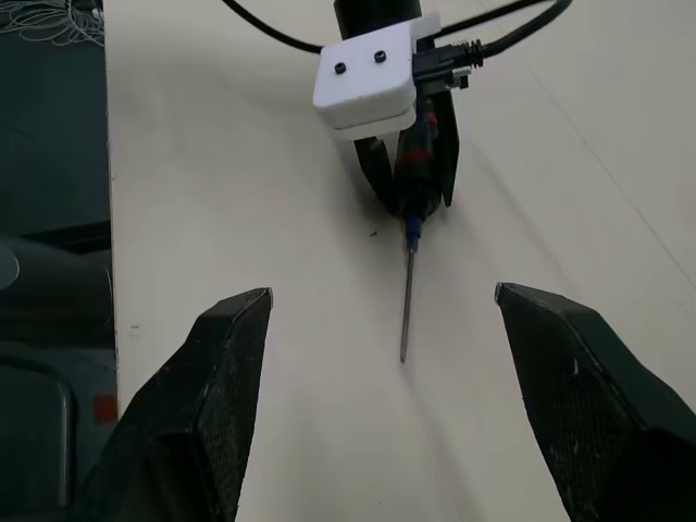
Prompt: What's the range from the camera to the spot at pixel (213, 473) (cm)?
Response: 6.2 cm

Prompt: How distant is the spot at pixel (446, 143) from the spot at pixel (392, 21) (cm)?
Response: 7.6 cm

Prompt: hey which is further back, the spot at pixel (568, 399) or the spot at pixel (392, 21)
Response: the spot at pixel (392, 21)

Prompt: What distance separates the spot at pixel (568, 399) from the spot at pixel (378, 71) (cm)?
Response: 14.7 cm

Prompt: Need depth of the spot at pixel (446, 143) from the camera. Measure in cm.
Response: 25.8 cm

